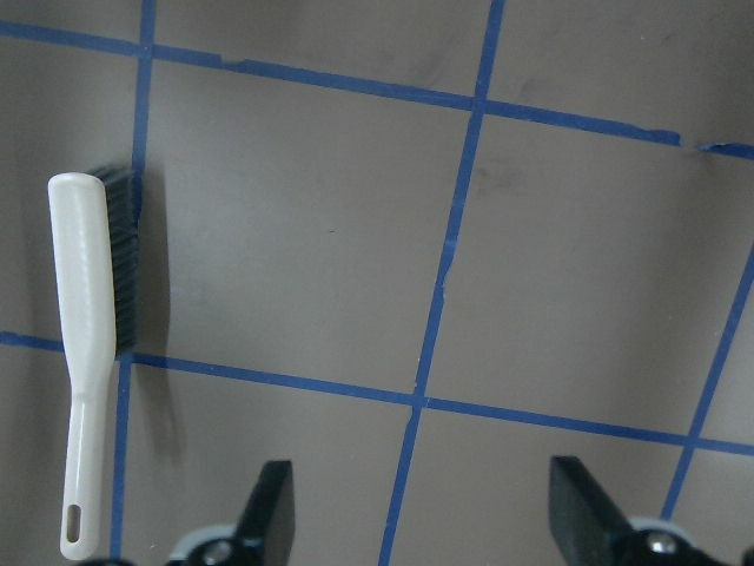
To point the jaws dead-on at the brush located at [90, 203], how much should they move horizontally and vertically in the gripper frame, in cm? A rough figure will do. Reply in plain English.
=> Aligning the claw with the brush located at [90, 203] in the gripper's frame takes 21cm to the left and 9cm up.
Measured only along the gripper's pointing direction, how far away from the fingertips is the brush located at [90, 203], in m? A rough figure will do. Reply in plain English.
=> Only counting the approach direction, the brush located at [90, 203] is forward of the fingertip plane by 0.21m.
